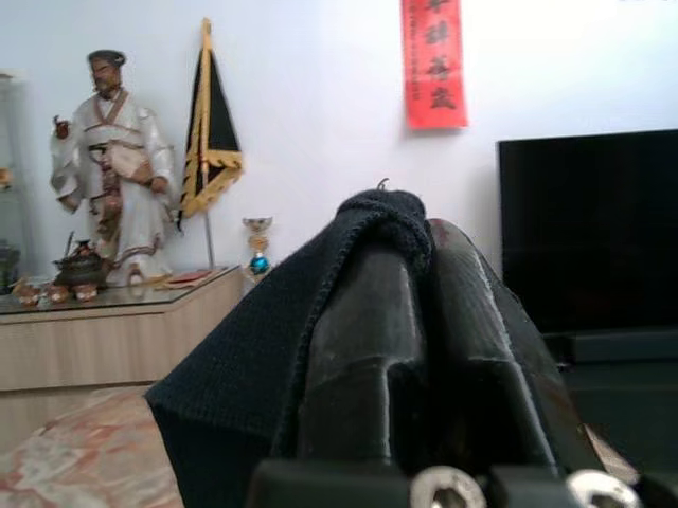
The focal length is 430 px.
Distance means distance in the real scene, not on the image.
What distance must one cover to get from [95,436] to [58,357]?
0.322 metres

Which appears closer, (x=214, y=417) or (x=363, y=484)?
(x=363, y=484)

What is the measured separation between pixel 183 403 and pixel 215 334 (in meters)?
0.015

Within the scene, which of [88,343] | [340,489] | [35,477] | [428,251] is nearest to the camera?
[340,489]

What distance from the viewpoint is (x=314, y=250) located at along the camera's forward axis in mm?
82

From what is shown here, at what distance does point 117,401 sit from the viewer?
88.1cm

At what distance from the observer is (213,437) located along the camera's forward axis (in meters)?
0.081

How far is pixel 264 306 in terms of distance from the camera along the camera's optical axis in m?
0.086

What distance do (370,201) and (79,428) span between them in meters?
0.912

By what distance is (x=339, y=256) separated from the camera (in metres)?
0.072

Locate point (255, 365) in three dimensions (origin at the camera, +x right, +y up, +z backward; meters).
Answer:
(-0.016, -0.022, -0.080)

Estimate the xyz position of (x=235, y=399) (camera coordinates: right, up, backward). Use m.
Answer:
(-0.019, -0.028, -0.080)

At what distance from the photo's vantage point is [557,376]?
0.077 metres

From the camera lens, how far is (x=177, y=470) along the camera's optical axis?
8.9cm

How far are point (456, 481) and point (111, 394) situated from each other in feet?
3.412

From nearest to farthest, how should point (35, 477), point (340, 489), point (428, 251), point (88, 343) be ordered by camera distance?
1. point (340, 489)
2. point (428, 251)
3. point (35, 477)
4. point (88, 343)

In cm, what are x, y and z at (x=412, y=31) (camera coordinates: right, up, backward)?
(24.3, 71.9, -140.7)

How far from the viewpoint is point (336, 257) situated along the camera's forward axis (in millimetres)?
73

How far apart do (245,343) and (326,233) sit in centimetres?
2.7

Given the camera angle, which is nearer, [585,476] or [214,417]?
[585,476]

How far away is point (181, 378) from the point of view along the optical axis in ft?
0.284

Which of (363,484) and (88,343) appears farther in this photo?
(88,343)
